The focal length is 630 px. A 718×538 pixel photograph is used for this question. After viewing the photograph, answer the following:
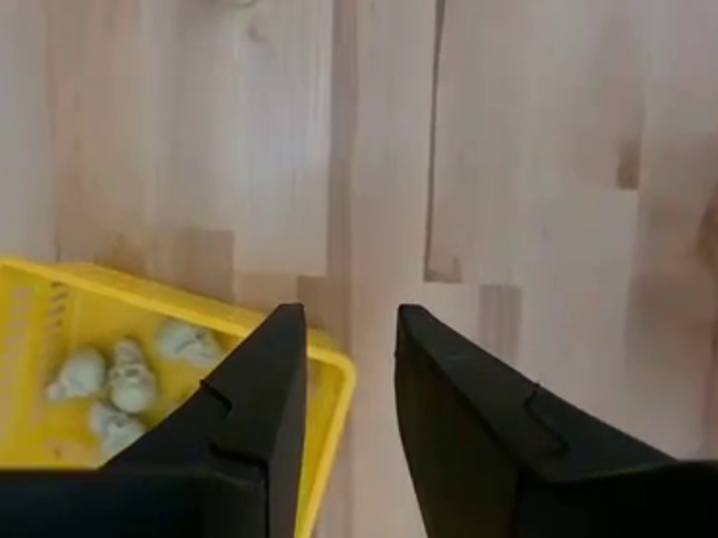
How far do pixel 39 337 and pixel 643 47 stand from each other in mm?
289

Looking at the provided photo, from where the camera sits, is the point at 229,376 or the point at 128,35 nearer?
the point at 229,376

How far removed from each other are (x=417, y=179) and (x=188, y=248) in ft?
0.360

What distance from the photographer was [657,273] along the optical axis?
28.0 cm

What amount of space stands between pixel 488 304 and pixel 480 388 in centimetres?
21.3

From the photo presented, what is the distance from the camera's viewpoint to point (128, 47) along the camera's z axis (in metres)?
0.273

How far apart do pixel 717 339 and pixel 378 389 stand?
5.77 inches

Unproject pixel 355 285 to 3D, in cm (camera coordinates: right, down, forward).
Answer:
(-0.3, 0.7, 28.9)

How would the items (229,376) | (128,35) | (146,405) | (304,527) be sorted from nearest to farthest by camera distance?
(229,376)
(304,527)
(128,35)
(146,405)

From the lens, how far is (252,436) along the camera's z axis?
6.4 cm

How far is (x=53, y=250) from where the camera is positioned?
294 millimetres

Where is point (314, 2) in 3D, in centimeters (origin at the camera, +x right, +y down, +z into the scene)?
(-1.9, -11.5, 26.5)

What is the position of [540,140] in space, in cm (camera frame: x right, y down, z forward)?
(7.6, -5.5, 27.2)

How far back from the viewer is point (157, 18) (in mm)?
270

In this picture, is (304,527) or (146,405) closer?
(304,527)

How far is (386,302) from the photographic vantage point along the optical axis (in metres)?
0.290

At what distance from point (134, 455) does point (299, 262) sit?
229mm

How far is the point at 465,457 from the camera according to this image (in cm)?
7.7

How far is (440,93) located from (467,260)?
0.240ft

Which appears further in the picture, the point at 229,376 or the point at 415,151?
the point at 415,151

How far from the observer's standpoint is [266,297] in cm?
29.3

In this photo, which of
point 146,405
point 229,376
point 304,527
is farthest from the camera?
point 146,405

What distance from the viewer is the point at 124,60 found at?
0.274 metres
